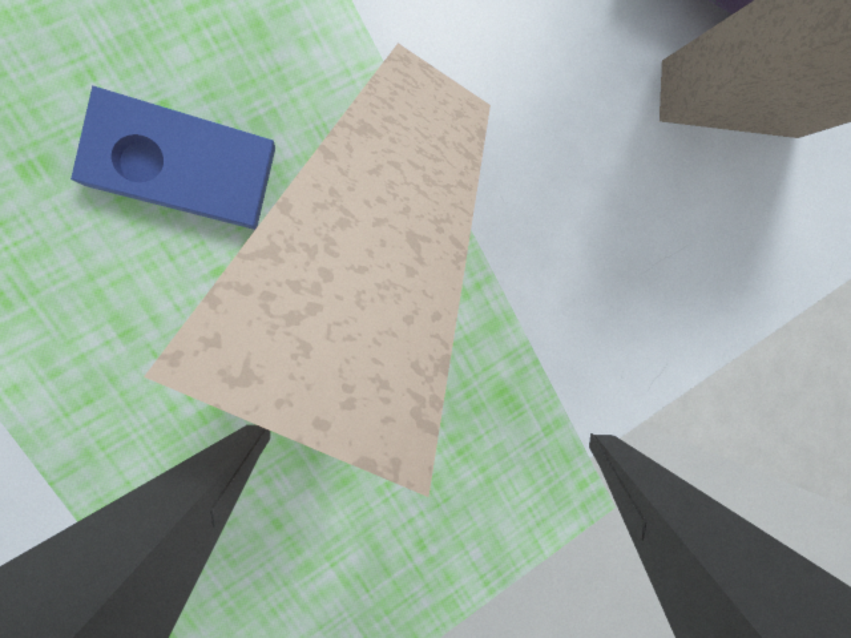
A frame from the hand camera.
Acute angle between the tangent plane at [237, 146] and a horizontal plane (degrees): 0
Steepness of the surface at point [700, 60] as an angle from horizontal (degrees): 90
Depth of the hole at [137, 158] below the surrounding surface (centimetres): 1
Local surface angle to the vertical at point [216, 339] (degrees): 45
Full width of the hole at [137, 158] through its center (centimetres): 2
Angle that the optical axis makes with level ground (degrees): 76
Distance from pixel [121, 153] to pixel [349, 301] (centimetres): 14
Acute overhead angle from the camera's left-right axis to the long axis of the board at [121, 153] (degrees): 13
